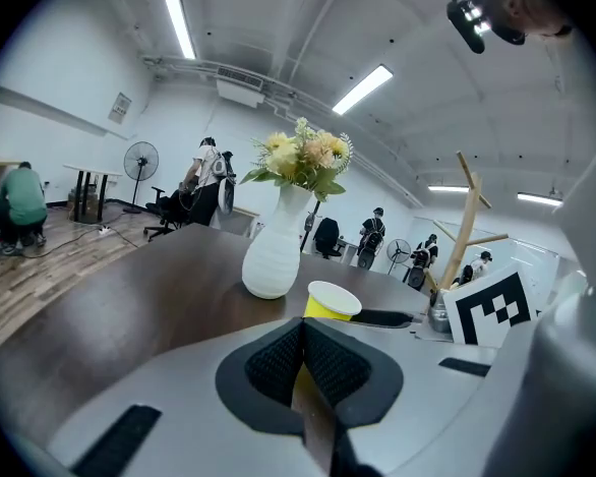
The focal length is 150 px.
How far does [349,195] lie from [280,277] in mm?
3896

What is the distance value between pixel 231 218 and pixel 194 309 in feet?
10.67

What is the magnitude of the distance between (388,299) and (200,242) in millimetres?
613

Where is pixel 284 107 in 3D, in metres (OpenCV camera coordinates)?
(-0.261, -2.485, 2.396)

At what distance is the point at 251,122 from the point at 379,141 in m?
2.68

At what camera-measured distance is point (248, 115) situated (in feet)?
8.84

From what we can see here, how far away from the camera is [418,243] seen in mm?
4029

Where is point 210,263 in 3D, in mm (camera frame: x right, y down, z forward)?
(-188, 54, 299)

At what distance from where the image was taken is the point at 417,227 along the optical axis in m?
4.22

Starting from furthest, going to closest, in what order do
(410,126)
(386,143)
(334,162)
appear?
(386,143), (410,126), (334,162)

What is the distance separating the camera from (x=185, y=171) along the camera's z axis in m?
2.57

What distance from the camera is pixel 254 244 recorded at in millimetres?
251

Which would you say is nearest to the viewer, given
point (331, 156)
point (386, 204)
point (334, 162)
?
point (331, 156)

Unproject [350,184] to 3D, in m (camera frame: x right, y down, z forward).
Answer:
(1.322, -1.372, 3.671)

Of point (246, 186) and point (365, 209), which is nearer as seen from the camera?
point (246, 186)

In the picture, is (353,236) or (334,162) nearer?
(334,162)

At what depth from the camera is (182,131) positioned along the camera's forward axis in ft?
7.71

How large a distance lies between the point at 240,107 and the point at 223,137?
79.7 centimetres

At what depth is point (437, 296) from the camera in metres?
0.11

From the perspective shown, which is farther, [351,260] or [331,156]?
[351,260]

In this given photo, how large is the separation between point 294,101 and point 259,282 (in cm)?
376.4

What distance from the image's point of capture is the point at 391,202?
13.776ft

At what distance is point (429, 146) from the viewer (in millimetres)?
2701
